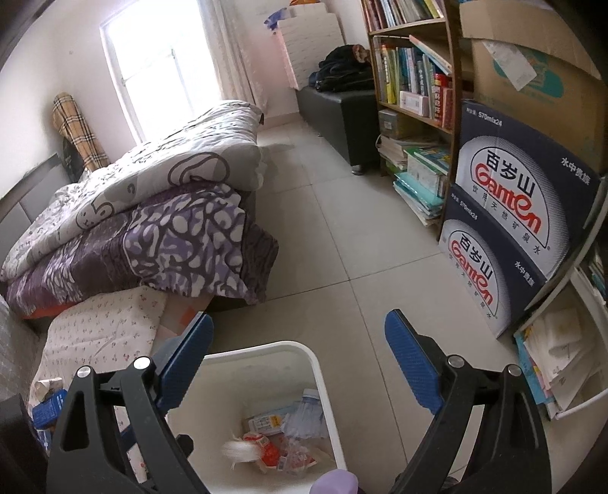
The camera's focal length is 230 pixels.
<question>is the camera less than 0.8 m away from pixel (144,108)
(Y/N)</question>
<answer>N.</answer>
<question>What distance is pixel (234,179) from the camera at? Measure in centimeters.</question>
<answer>51.0</answer>
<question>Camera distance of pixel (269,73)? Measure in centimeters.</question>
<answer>171.7</answer>
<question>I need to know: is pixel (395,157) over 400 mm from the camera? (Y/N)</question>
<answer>Y.</answer>
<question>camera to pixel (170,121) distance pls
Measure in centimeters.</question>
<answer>194.0</answer>
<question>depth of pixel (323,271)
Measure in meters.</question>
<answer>0.703</answer>
